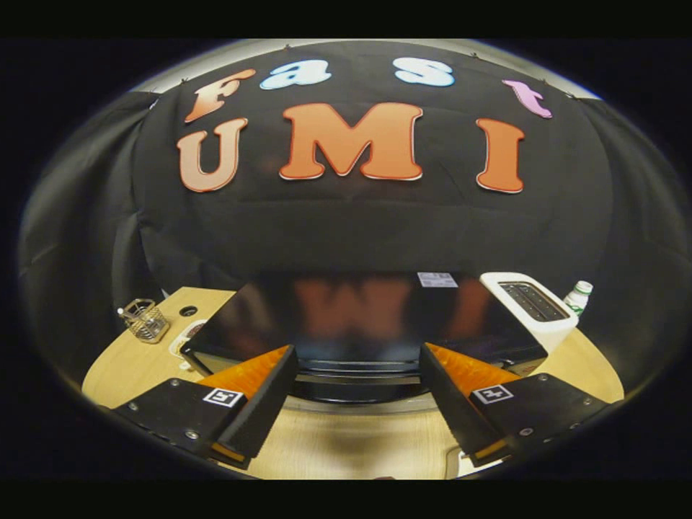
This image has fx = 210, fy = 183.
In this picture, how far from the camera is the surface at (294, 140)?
505 millimeters

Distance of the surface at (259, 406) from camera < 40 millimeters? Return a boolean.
False

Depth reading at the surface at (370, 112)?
437 millimeters

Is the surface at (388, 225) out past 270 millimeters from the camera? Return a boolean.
True

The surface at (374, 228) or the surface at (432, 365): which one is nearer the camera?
The surface at (432, 365)

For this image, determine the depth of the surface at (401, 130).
453 millimeters

